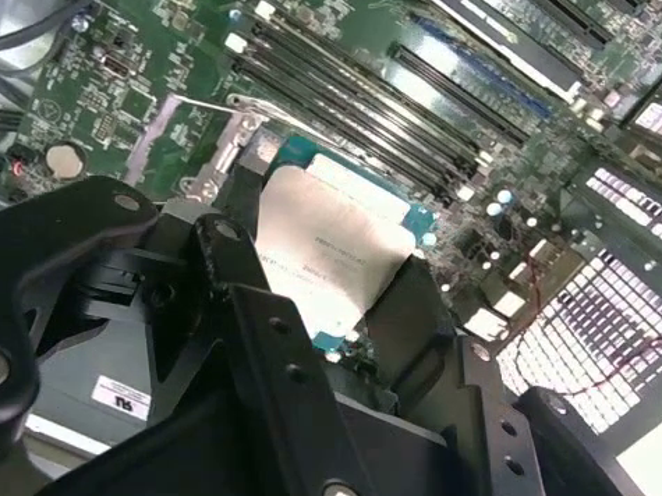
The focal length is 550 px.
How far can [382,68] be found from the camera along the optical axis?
11.82 inches

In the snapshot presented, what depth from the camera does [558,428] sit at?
10.7cm

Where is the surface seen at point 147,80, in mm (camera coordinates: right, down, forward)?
(-99, -91, 293)

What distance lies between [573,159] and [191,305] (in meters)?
0.29

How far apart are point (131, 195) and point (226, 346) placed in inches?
1.64

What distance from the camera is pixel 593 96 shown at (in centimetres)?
31.4

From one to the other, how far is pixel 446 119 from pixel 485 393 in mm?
238

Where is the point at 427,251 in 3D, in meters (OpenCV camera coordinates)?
(0.060, 0.002, 0.352)

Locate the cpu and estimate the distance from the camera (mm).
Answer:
(333, 245), 144 mm

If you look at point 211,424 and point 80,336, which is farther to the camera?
point 80,336

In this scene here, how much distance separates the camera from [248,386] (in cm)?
7.5

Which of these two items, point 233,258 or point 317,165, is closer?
point 233,258

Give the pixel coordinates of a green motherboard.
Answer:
[165, 88]

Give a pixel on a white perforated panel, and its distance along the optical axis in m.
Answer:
[626, 308], 0.282 m

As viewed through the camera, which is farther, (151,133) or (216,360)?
(151,133)

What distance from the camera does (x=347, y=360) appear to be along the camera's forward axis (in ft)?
1.27

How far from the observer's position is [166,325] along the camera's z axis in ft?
0.34

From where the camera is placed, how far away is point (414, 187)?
33.3 centimetres

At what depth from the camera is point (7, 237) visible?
0.08m

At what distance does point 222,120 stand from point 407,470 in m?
0.26
